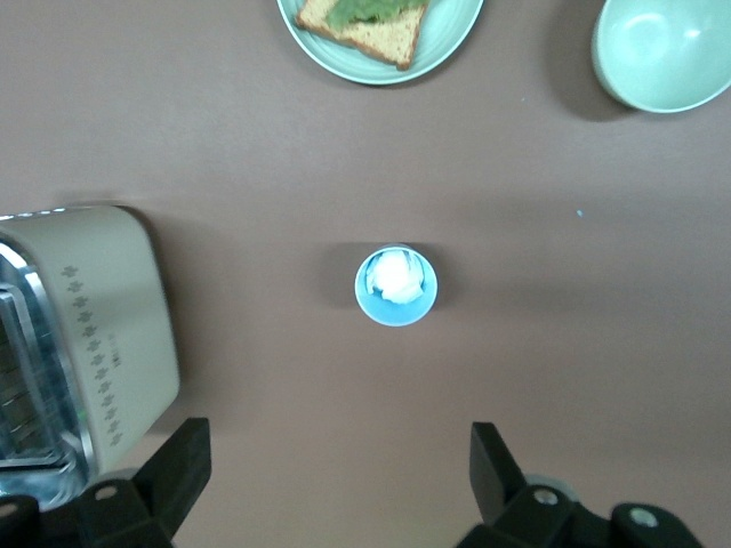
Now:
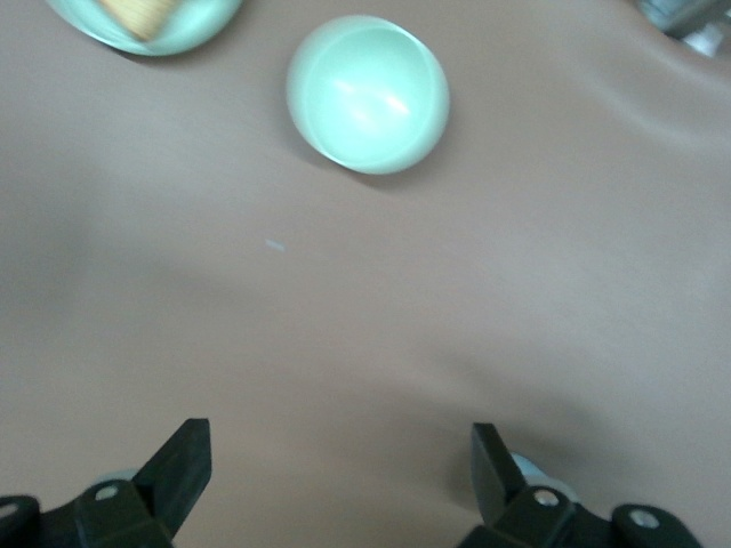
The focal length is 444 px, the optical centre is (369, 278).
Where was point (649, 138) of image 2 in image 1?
out of view
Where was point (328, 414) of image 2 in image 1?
[669, 347]
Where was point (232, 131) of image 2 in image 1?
[513, 120]
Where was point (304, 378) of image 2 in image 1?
[639, 323]
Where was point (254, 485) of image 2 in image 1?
[613, 427]
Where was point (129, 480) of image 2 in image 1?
on the gripper
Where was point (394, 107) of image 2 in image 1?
[682, 29]
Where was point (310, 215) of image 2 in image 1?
[610, 172]
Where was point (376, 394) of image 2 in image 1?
[712, 315]
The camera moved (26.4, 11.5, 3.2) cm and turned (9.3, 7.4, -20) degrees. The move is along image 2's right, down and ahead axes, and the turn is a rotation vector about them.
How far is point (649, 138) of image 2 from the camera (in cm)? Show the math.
Match in image 1: out of view, so can't triangulate
Estimated depth ~ 47.0 cm
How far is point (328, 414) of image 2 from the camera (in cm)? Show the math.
Match in image 1: (669, 347)
Lens distortion: small
Corrected for the turn = (669, 347) rotated by (-9.3, -7.4, 20) degrees = (554, 503)
Parallax in x = 554 - 328 = 226 px
Pixels from centre = 554 - 369 = 185 px
Depth = (focal length * move right - pixels from centre * move ahead) / parallax = (444 * 26.4 - 185 * 3.2) / 226 = (11721.6 - 592) / 226 = 11129.6 / 226 = 49.2 cm
